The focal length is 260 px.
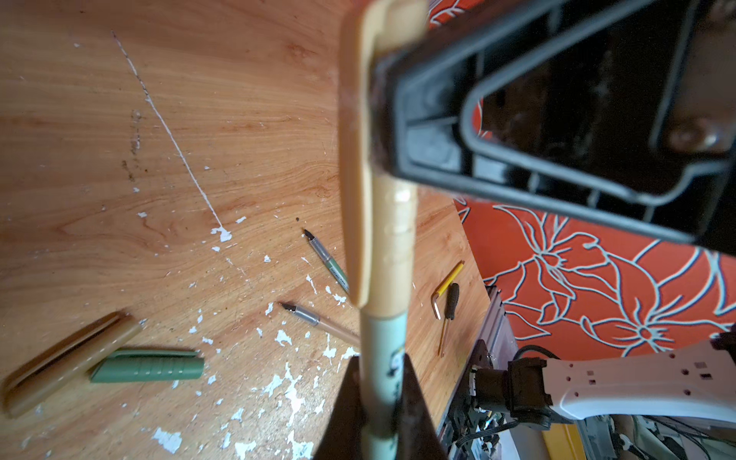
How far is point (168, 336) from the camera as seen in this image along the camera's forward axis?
0.189 m

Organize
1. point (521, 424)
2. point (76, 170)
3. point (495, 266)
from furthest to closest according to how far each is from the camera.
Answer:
point (495, 266), point (521, 424), point (76, 170)

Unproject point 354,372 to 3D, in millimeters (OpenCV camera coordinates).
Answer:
(-6, 45, 83)

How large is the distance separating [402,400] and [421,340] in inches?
14.54

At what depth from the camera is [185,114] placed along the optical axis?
23.6cm

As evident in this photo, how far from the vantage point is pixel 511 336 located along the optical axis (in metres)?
0.725

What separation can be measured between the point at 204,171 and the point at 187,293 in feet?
0.332

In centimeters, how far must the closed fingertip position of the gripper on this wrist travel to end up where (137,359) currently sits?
17.4

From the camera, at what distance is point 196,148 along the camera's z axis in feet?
0.773

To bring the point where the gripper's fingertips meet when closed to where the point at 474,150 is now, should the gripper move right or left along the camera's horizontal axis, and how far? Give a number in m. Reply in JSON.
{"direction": "right", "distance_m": 0.018}

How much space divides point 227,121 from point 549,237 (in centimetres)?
70.5

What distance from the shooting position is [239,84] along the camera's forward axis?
11.28 inches

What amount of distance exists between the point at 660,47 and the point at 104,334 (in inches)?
10.65

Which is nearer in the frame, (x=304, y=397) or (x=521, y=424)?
(x=304, y=397)

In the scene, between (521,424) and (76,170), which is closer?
(76,170)

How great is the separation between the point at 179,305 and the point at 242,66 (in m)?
0.246

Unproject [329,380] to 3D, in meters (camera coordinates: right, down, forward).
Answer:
(-0.048, 0.159, 0.276)

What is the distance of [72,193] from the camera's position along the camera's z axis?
172mm

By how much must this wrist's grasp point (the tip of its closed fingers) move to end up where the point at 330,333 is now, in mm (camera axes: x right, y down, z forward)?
(-48, 66, 193)

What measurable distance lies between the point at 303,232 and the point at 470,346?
42.3 centimetres

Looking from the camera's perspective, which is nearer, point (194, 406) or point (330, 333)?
point (194, 406)

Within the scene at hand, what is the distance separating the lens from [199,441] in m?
0.187

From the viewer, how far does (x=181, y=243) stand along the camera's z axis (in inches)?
8.24

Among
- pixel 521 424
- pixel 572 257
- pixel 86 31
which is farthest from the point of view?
pixel 572 257

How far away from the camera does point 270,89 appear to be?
31.6 centimetres

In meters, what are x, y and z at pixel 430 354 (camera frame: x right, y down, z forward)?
(0.092, 0.202, 0.420)

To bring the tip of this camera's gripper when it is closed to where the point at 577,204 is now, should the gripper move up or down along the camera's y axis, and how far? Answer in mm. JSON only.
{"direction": "up", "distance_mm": 54}
